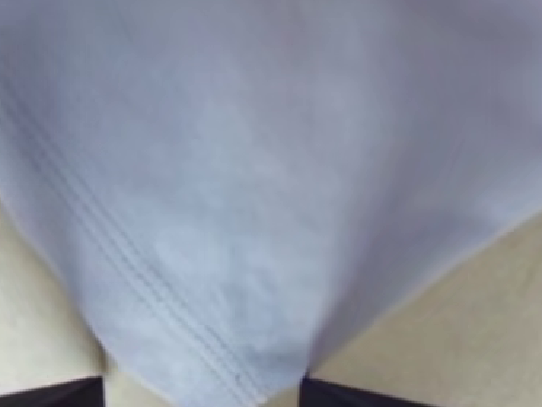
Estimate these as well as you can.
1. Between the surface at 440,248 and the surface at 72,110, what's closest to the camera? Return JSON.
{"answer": "surface at 72,110"}
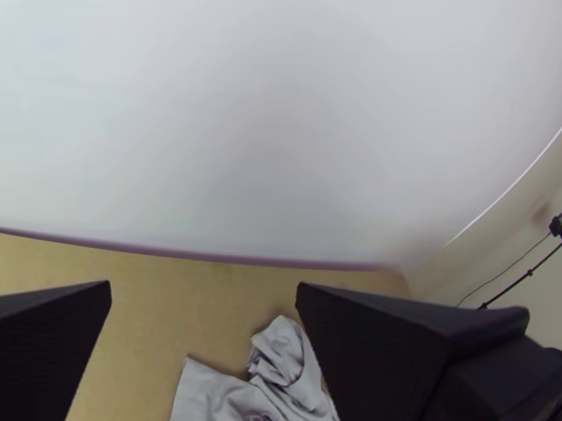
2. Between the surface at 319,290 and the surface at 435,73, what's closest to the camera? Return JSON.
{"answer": "surface at 319,290"}
